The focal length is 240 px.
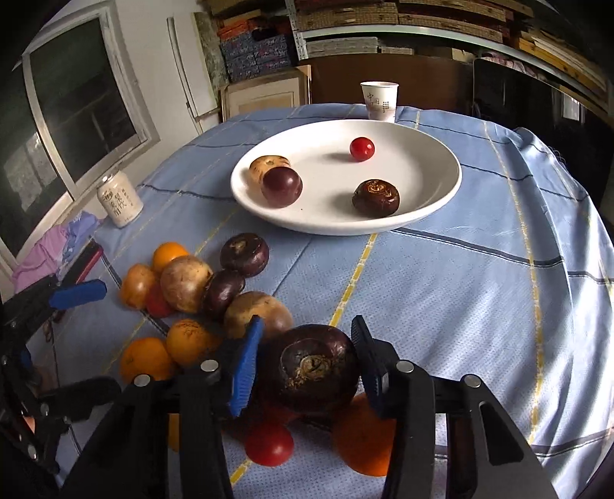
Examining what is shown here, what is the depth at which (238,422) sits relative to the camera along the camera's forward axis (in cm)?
11.4

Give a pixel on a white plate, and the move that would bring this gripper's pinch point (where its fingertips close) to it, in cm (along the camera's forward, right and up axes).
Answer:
(433,207), offset (2.7, 9.2, 7.8)

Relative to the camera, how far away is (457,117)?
370 mm

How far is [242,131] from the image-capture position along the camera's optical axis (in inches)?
19.00

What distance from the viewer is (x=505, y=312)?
0.12m

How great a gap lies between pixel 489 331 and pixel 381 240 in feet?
0.38

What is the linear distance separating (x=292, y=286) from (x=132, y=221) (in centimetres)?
32.3

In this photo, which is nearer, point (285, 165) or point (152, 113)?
point (285, 165)

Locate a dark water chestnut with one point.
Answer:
[312,370]

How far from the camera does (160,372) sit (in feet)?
0.37

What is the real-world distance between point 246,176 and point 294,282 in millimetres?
143

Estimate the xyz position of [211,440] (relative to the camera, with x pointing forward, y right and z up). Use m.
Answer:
(0.044, -0.025, -0.046)

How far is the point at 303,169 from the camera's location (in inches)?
11.04

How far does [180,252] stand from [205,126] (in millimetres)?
1533

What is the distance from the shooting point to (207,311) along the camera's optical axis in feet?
0.48

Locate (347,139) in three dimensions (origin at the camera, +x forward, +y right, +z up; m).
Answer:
(0.309, 0.056, 0.178)

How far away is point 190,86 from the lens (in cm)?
104.5

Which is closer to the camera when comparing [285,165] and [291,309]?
[291,309]

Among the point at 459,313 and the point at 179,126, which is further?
the point at 179,126
